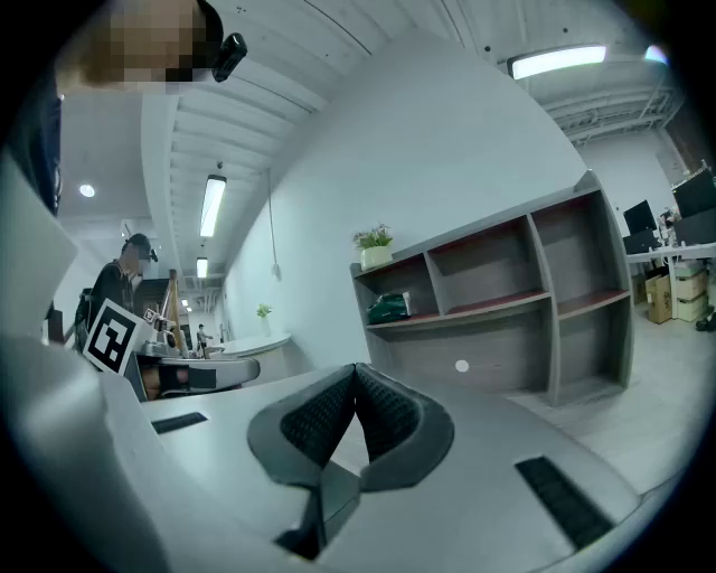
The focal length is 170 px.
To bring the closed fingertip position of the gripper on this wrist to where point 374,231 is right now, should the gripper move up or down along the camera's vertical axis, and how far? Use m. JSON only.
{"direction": "up", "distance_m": 0.249}

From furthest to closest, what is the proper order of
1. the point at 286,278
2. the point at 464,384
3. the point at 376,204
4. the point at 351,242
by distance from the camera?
the point at 286,278 > the point at 351,242 > the point at 376,204 > the point at 464,384

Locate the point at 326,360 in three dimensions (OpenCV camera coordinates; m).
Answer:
(-0.213, 0.517, 1.051)

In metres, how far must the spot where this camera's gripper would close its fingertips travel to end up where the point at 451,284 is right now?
0.574

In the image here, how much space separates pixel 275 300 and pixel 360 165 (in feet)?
4.323

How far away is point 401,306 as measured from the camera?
60.0 cm

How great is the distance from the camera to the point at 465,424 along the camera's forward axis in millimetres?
360

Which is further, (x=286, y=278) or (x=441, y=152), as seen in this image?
(x=286, y=278)

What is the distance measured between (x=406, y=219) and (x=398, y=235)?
73 millimetres

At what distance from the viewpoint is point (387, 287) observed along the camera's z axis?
2.417 ft

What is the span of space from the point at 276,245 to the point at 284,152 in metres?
0.976

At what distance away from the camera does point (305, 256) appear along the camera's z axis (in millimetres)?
1139

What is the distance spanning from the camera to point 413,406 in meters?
0.063

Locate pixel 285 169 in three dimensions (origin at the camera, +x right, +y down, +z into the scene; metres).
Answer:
(-0.682, -1.070, 1.346)

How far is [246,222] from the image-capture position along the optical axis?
2.092 m

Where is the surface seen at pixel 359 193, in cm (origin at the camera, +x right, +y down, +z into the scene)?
(0.7, -46.6, 81.3)

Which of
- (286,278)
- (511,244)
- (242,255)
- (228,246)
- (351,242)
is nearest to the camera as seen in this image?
(511,244)

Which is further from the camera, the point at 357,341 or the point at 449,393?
the point at 357,341

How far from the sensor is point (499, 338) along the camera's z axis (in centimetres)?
45.5

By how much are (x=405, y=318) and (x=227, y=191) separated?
2527 mm

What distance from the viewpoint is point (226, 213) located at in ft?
6.732

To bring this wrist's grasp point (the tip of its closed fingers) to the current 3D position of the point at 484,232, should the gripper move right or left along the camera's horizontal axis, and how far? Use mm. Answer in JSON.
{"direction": "right", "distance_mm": 370}

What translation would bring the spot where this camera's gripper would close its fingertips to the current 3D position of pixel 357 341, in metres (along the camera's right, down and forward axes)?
(0.003, 0.261, 0.765)

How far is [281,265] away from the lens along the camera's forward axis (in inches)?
54.30

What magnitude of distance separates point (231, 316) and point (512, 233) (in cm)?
434.6

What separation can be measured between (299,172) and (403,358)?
1.488 metres

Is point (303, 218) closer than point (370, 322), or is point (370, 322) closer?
point (370, 322)
